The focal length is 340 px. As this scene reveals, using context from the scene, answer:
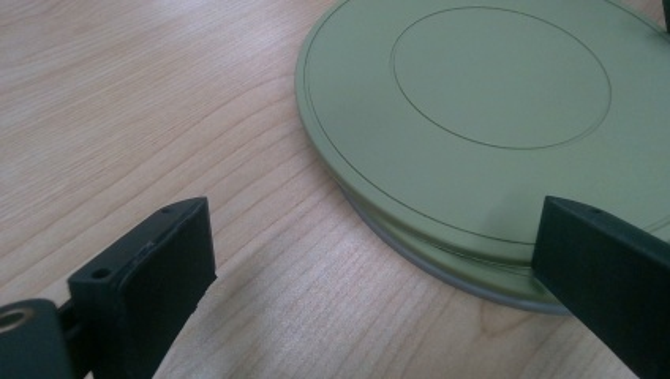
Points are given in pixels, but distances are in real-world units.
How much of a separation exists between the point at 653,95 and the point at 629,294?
92mm

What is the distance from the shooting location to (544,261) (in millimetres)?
84

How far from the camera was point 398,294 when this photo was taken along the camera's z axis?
107 millimetres

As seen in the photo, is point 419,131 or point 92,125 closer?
point 419,131

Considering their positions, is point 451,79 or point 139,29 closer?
point 451,79

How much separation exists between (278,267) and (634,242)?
0.295 ft

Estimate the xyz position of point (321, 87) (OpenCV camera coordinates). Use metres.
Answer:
(-0.005, -0.037, 0.123)

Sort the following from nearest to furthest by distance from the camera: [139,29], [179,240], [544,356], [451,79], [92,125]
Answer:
1. [179,240]
2. [544,356]
3. [451,79]
4. [92,125]
5. [139,29]

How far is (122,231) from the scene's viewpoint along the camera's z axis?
119 millimetres

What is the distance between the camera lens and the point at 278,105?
0.487 ft

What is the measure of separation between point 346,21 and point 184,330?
13.5 cm

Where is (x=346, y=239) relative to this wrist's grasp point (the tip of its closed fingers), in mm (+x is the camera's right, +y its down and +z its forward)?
(-6, 9, 3)

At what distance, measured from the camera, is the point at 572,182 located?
3.90 inches

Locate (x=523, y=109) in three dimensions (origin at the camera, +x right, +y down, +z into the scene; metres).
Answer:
(0.064, -0.027, 0.115)

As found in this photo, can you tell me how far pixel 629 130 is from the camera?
4.25 inches

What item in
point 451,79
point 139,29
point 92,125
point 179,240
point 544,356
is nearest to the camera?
point 179,240

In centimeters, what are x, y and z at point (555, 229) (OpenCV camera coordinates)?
(5.1, 0.9, 8.0)

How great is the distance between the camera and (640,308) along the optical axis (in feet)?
0.206

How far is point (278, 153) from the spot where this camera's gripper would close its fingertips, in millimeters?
44

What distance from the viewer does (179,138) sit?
140mm

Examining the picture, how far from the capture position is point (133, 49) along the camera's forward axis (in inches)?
6.73

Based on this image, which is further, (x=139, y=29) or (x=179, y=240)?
(x=139, y=29)

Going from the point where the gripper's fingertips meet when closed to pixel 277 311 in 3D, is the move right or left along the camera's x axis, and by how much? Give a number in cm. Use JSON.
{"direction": "left", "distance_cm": 2.7}

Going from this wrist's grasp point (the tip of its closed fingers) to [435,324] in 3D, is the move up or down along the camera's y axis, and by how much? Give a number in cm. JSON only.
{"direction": "down", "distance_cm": 3.3}

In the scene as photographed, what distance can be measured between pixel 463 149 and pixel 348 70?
2.01 inches

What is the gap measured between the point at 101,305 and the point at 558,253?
93 mm

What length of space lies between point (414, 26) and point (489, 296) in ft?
0.369
